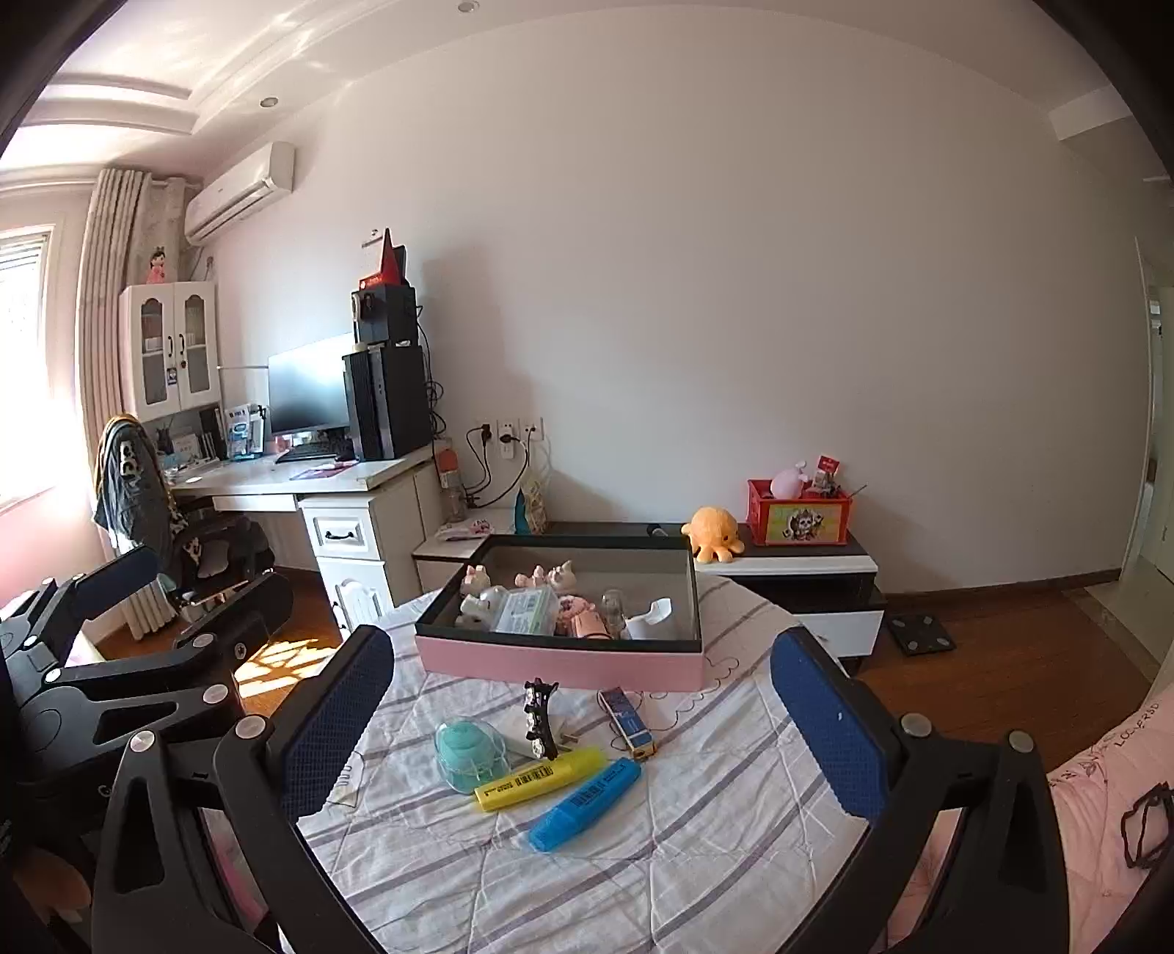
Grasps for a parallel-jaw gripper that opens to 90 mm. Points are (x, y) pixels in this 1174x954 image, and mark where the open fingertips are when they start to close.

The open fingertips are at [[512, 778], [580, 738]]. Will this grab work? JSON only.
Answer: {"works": true}

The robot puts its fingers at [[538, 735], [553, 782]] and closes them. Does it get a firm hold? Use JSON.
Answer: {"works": false, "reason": "finger_hits_object"}

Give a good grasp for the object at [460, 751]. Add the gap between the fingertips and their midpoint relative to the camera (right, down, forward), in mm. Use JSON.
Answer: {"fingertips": [[475, 719], [486, 786]], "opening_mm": 76, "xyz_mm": [-79, 199, 319]}

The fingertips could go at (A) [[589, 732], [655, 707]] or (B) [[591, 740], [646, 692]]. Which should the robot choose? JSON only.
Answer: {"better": "A", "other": "blocked"}

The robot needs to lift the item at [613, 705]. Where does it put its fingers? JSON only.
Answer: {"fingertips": [[603, 729], [647, 715]]}

